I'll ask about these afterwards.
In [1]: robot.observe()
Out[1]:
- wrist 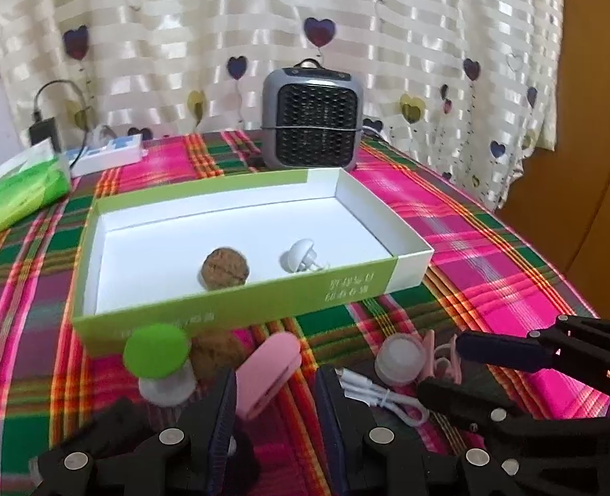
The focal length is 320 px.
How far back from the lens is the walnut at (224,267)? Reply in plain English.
Depth: 199 millimeters.
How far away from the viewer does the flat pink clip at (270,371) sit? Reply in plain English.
Around 142 millimeters.
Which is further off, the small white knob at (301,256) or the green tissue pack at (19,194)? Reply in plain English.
The green tissue pack is farther.
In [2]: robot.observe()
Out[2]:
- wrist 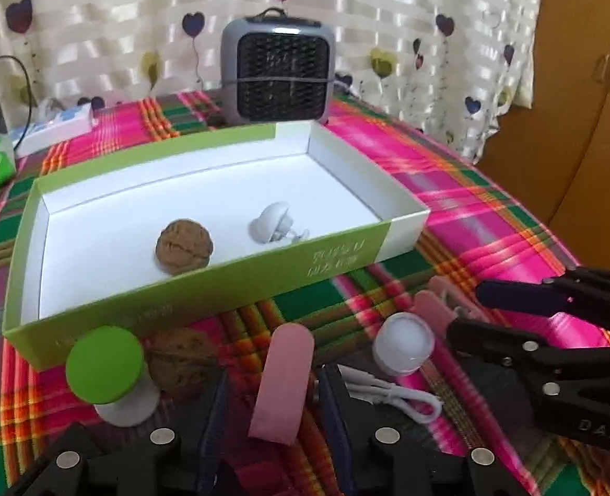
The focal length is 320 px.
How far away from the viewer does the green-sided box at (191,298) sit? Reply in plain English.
About 135 millimeters from the camera.
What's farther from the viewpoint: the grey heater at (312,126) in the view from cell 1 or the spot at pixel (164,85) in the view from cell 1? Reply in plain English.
It's the spot at pixel (164,85) in the view from cell 1.
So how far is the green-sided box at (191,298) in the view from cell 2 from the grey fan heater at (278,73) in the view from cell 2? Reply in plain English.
Estimated: 255 millimeters.
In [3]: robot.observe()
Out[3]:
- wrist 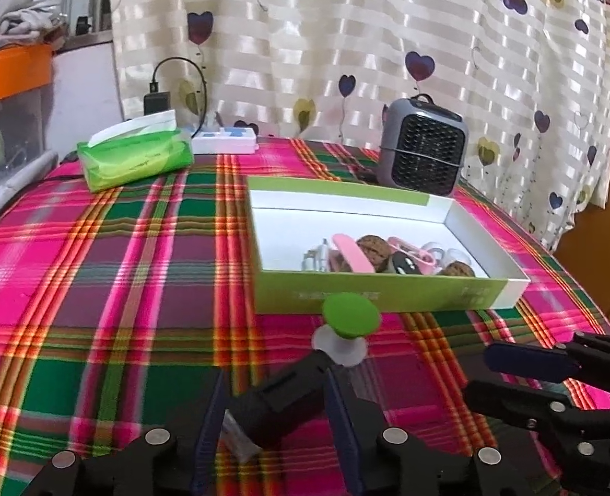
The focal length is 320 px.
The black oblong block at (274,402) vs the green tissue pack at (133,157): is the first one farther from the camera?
Nope.
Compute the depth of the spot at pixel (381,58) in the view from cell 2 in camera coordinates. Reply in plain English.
I'd say 614 millimeters.
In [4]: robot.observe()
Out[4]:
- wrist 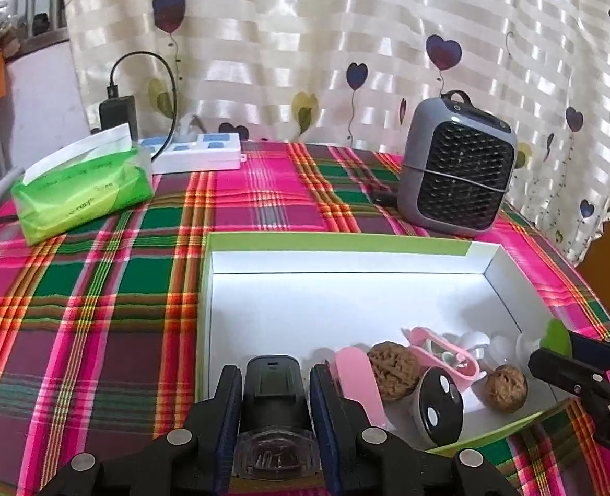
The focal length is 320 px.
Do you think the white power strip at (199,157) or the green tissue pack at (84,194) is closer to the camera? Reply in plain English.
The green tissue pack is the nearer one.
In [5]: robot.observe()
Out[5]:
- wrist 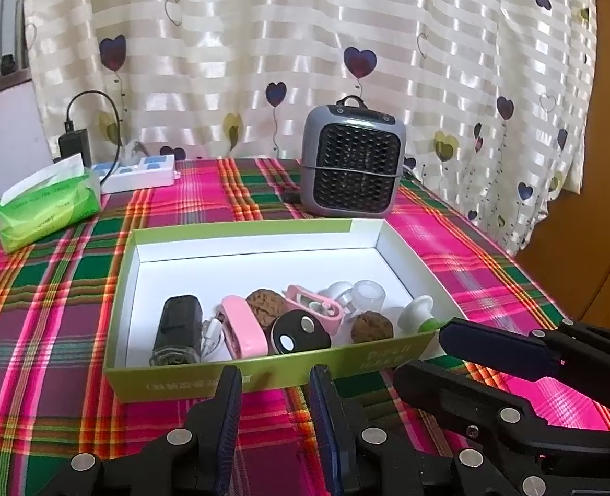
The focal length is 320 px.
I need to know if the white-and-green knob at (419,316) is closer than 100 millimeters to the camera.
Nope.
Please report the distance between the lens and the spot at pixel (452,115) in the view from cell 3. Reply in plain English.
Maybe 366 millimeters.
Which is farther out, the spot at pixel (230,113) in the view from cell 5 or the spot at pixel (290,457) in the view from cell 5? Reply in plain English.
That's the spot at pixel (230,113) in the view from cell 5.
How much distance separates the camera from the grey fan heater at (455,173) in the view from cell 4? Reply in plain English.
Somewhere near 275 millimeters.
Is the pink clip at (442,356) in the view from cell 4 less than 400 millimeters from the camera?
Yep.
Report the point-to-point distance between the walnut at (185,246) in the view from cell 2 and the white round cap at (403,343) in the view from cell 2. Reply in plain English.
Approximately 117 millimeters.
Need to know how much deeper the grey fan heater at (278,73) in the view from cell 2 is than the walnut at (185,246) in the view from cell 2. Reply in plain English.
135 millimeters, approximately.
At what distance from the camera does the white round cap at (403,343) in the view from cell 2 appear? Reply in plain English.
I'd say 138 millimeters.
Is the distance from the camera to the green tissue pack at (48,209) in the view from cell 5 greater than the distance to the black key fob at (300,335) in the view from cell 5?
Yep.
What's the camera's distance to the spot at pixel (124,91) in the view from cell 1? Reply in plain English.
Close to 427 millimeters.
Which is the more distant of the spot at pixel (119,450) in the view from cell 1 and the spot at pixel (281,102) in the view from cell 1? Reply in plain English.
The more distant is the spot at pixel (281,102) in the view from cell 1.
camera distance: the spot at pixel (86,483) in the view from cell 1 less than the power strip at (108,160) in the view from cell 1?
Yep.
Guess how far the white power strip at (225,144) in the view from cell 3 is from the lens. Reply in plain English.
Somewhere near 451 millimeters.
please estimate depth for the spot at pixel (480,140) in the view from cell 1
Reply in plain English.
787 millimeters.
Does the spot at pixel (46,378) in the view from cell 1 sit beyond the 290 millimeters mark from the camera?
Nope.
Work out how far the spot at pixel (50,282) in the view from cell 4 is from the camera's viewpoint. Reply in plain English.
Roughly 184 millimeters.
